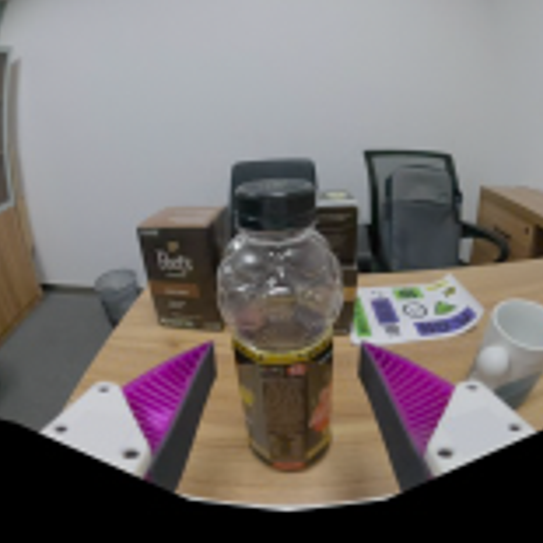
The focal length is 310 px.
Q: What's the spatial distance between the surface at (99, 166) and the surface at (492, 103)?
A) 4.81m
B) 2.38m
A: B
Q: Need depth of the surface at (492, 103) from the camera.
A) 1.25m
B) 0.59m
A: A
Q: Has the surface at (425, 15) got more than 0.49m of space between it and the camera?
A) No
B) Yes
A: B
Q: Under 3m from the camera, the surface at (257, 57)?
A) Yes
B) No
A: A
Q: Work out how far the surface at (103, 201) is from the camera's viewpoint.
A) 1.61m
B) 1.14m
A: A
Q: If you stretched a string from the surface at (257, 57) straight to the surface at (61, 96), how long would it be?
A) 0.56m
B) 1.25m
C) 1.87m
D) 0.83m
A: B
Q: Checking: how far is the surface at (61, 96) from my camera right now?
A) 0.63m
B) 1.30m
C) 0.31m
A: B
